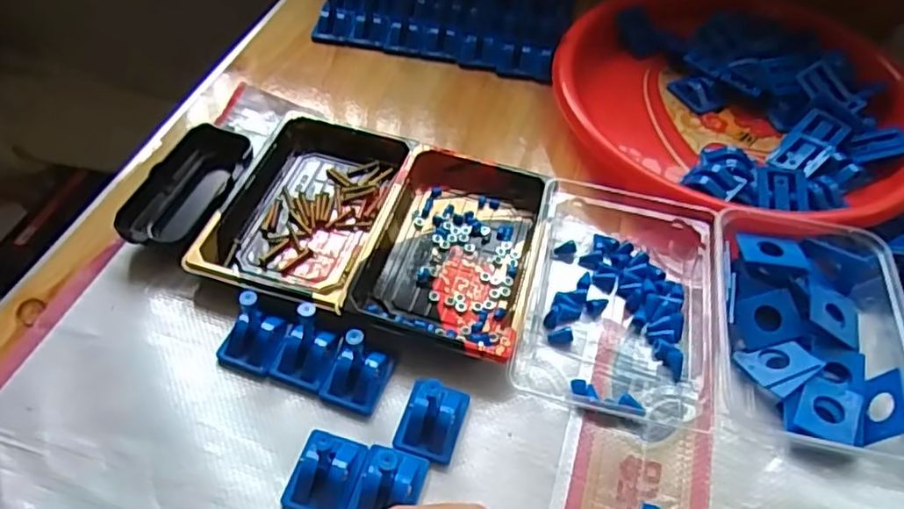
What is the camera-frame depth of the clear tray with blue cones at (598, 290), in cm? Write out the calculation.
Edges: (612, 189), (612, 415)
Physical size across the view ≈ 14.8 cm
Size in the image = 415 − 189 = 226 px
Focal length ≈ 660 px
Distance from the camera = focal length × physical size ÷ size in the image = 660 × 14.8 ÷ 226 = 43.2 cm
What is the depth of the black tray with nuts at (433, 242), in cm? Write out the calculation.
Edges: (472, 158), (426, 336)
Physical size across the view ≈ 12.5 cm
Size in the image = √((472 − 426)² + (336 − 158)²) = 184 px
Distance from the camera = focal length × physical size ÷ size in the image = 660 × 12.5 ÷ 184 = 44.8 cm
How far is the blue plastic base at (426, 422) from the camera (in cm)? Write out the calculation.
Edges: (446, 386), (420, 456)
Physical size across the view ≈ 4.3 cm
Size in the image = √((446 − 420)² + (456 − 386)²) = 75 px
Distance from the camera = focal length × physical size ÷ size in the image = 660 × 4.3 ÷ 75 = 37.8 cm
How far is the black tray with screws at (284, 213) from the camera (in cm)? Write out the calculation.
Edges: (335, 123), (262, 293)
Physical size across the view ≈ 12.9 cm
Size in the image = √((335 − 262)² + (293 − 123)²) = 185 px
Distance from the camera = focal length × physical size ÷ size in the image = 660 × 12.9 ÷ 185 = 46.0 cm
